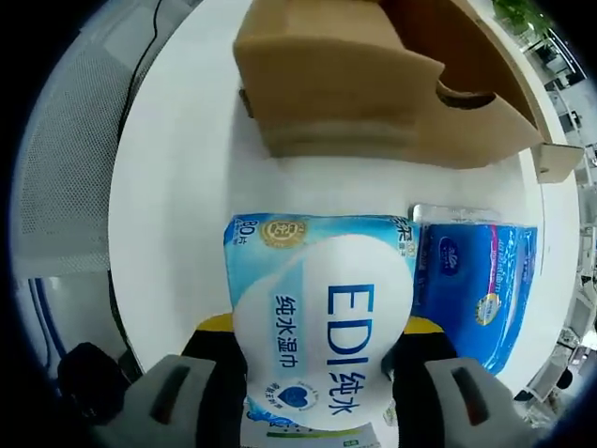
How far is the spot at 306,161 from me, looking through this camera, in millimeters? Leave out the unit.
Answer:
123
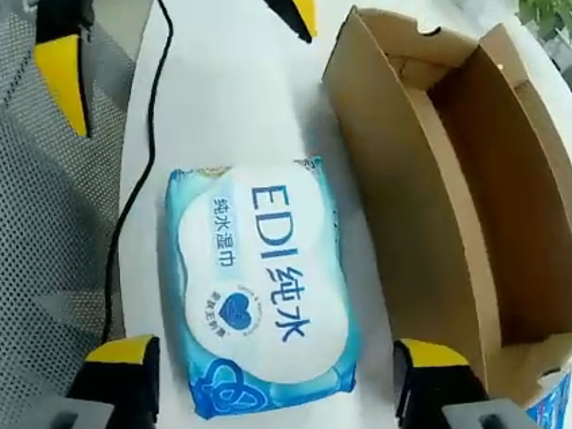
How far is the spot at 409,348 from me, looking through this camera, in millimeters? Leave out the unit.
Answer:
94
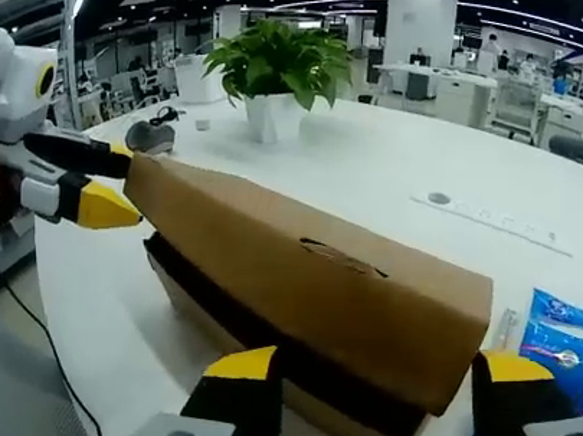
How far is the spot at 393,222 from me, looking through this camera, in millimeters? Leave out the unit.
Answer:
434
